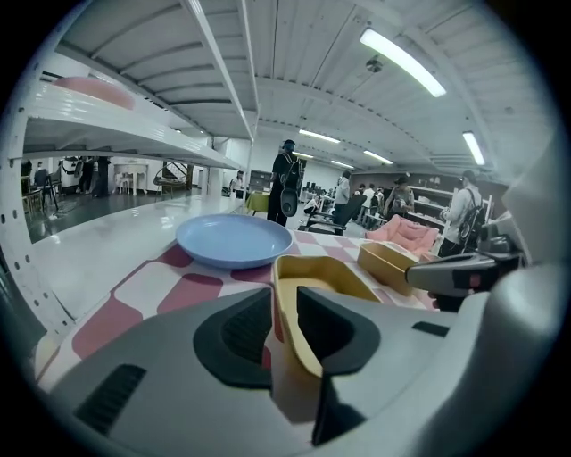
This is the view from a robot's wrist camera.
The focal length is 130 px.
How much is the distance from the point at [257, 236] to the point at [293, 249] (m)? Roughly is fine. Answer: Somewhere around 0.11 meters.
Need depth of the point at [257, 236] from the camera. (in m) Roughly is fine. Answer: Close to 0.36 meters.
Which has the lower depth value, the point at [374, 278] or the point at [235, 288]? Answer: the point at [235, 288]
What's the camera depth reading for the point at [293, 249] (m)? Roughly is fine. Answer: That's 0.33 meters.
